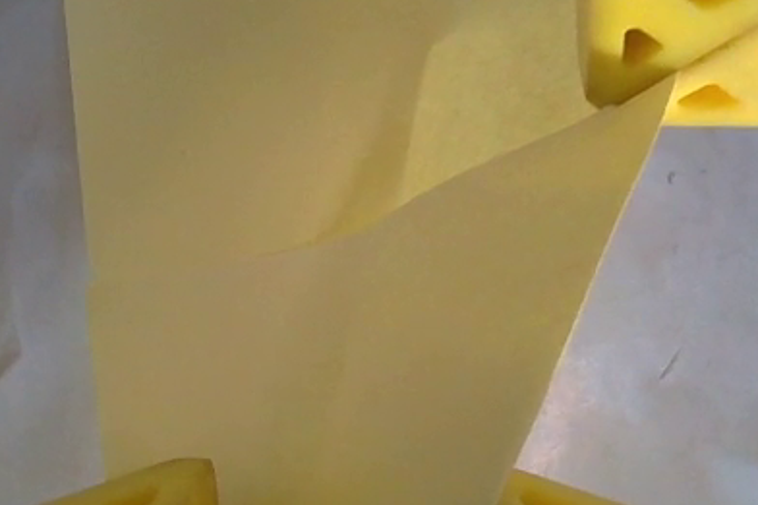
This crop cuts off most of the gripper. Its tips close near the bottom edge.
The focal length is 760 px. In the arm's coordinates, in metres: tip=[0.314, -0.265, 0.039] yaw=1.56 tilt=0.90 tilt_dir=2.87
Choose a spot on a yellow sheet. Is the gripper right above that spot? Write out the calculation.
Yellow sheet: pixel (350, 209)
Going straight down, the gripper lands at: (341, 503)
Gap right in the picture ~ 0.007 m
Gap up in the picture ~ 0.049 m
Picture right, in the arm's axes = (cos(yaw), sin(yaw)) = (cos(1.56), sin(1.56)) = (0.011, 1.000)
Picture up, in the arm's axes = (-sin(yaw), cos(yaw)) = (-1.000, 0.011)
Move = gap right * picture right + gap up * picture up = 0.007 * (0.011, 1.000) + 0.049 * (-1.000, 0.011) = (-0.049, 0.008) m
Goal = tip + move = (0.314, -0.265) + (-0.049, 0.008) = (0.265, -0.257) m
Length of the move = sqrt((-0.049)**2 + 0.008**2) = 0.050 m
Lined up (within 0.02 m)? 0.050 >= 0.02, so no
